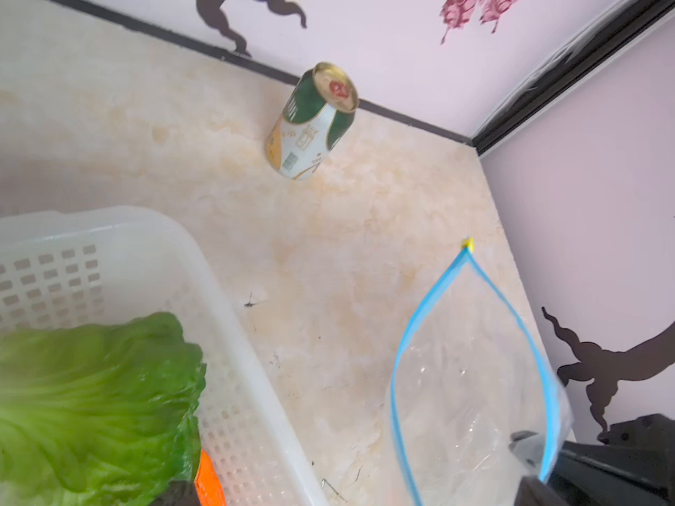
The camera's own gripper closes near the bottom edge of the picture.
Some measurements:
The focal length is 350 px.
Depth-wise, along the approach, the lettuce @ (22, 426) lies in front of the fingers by 6.0 centimeters.
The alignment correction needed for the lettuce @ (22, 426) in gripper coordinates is 14.9 centimeters to the left and 3.3 centimeters down.
